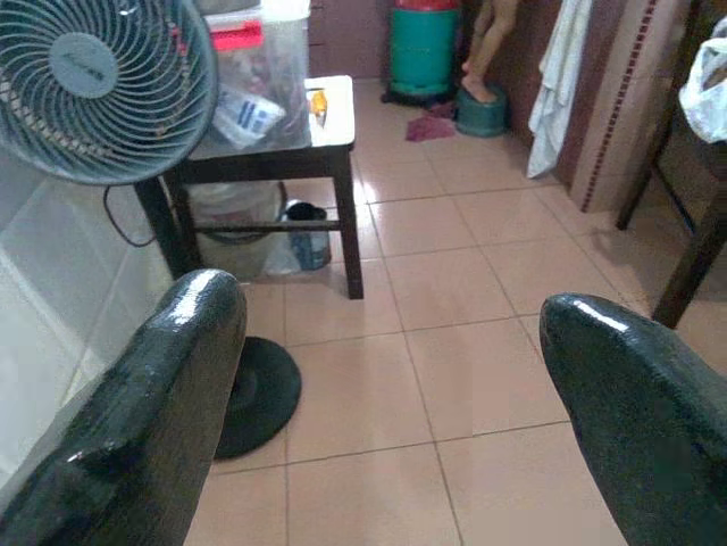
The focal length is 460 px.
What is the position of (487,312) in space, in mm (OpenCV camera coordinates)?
(283, 95, 1093)

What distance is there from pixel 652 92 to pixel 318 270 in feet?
3.129

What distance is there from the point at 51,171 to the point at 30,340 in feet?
0.805

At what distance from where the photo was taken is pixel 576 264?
121.0cm

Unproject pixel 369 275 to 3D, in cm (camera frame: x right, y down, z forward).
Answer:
(0.5, 1.0, 120.0)

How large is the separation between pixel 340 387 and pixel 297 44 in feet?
2.096

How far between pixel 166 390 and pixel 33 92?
546 millimetres

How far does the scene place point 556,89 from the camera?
1.317 m

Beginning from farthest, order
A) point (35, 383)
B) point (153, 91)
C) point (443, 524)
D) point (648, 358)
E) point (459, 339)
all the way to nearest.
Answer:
point (459, 339) → point (443, 524) → point (35, 383) → point (153, 91) → point (648, 358)

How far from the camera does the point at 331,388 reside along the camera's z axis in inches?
37.35

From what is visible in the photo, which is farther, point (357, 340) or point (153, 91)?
point (357, 340)

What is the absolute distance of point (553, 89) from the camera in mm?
1320

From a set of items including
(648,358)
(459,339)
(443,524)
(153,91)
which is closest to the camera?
(648,358)

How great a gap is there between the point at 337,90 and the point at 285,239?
0.371 m

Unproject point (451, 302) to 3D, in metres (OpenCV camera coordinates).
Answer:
(0.203, 0.073, 1.123)

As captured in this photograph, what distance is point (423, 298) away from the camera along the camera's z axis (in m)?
1.132

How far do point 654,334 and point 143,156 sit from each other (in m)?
0.551

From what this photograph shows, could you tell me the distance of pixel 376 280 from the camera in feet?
3.898

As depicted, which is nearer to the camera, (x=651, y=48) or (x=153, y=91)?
(x=153, y=91)

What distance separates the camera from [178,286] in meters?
0.088

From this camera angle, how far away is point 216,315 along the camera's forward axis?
82 mm

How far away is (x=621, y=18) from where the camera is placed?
1113 millimetres

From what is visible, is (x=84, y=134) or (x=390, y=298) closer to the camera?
(x=84, y=134)
